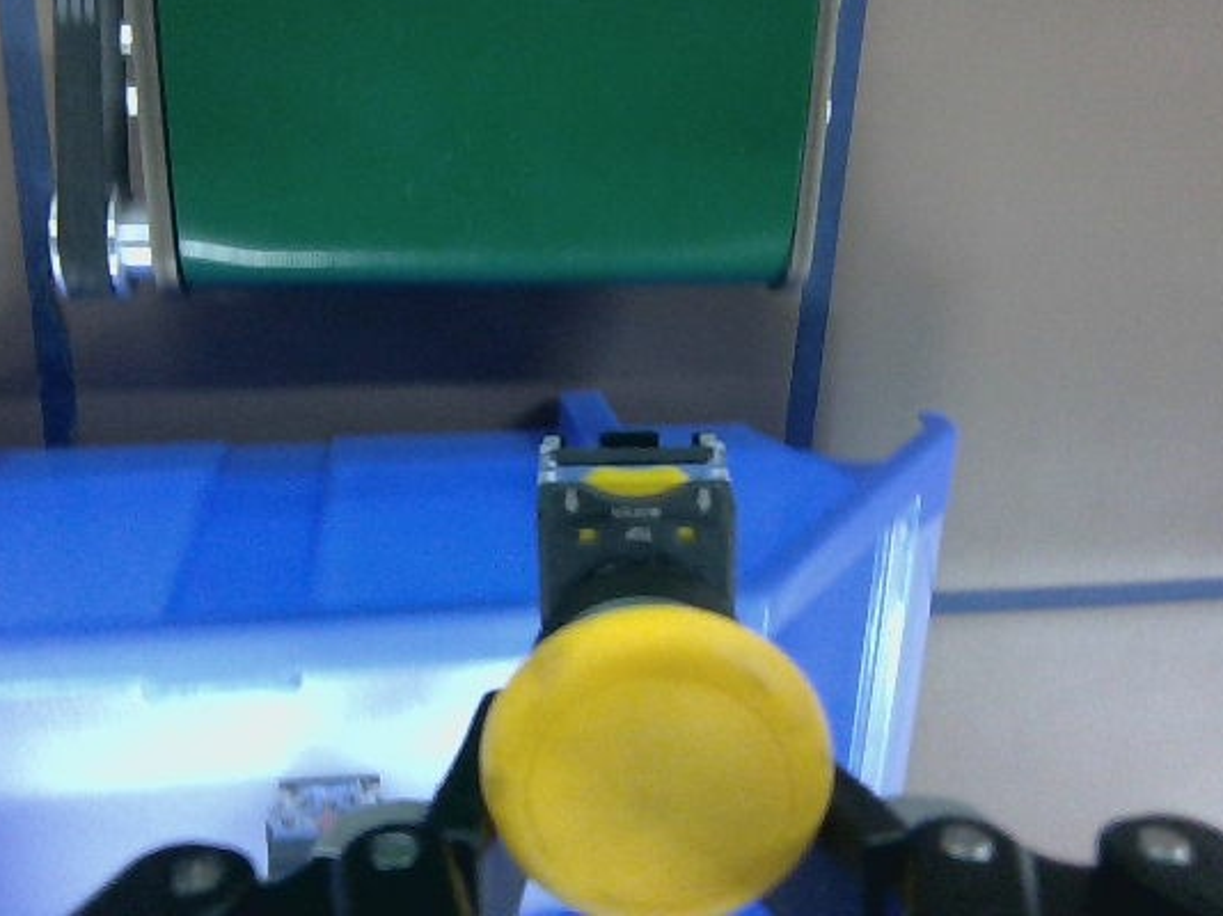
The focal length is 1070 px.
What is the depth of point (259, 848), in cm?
34.7
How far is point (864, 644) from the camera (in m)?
0.30
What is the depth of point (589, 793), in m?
0.13
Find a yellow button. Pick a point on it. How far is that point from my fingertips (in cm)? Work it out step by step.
Where the fingertips would meet: pixel (625, 750), depth ≈ 16.0 cm
Yellow button: pixel (658, 754), depth ≈ 12.7 cm
Ahead = object depth - fingertip depth = 12.7 - 16.0 = -3.3 cm
Right of the fingertips ≈ 0.1 cm
Down from the fingertips ≈ -1.1 cm
Total distance = √(ahead² + right² + down²) = √((-3.3)² + 0.1² + (-1.1)²) = 3.5 cm
